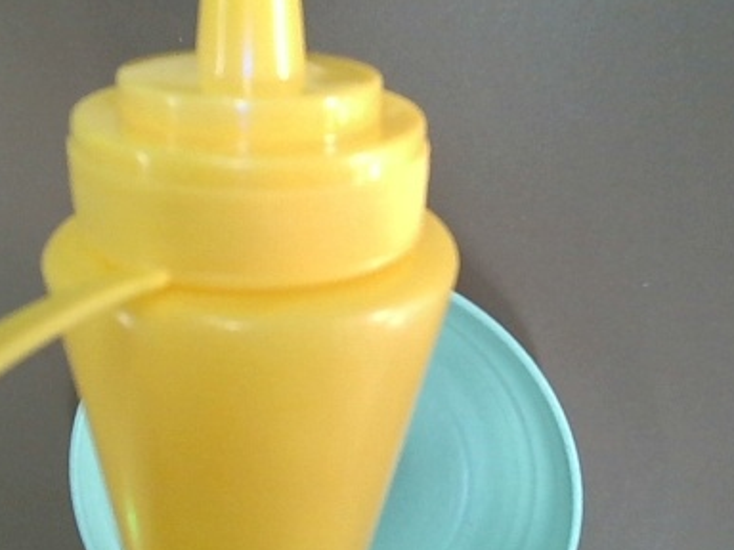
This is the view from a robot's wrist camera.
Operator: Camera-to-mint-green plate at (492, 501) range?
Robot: 29.2 cm
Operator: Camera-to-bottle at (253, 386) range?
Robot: 7.1 cm
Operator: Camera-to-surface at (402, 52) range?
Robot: 27.3 cm
